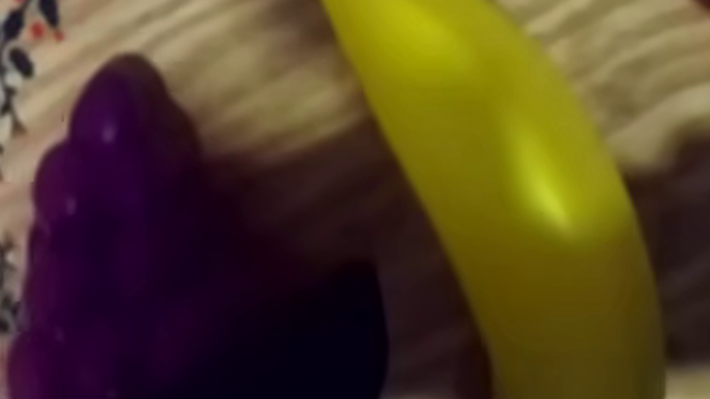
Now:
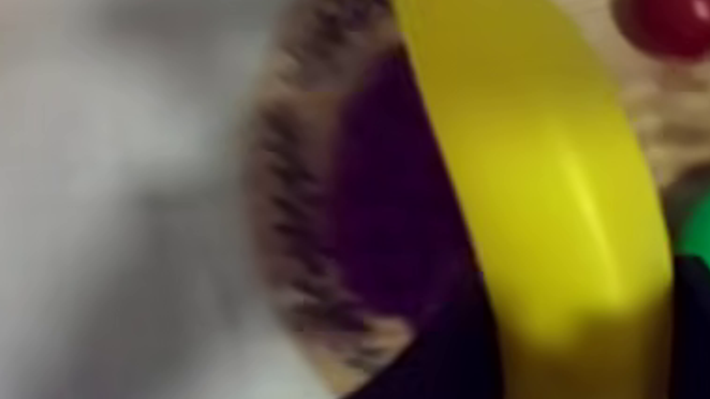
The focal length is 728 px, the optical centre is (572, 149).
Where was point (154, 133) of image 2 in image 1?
out of view
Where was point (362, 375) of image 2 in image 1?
out of view
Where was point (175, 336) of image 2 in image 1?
out of view
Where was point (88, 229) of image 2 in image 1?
out of view
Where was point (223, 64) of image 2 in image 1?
out of view
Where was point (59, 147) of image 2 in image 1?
out of view
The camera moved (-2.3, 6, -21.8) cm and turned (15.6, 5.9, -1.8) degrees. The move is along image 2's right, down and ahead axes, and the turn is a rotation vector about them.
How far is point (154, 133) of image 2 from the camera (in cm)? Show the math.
Same point in image 1: out of view, so can't triangulate
Depth ~ 32.1 cm
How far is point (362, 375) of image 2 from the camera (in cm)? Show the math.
Same point in image 1: out of view, so can't triangulate
Depth ~ 33.2 cm
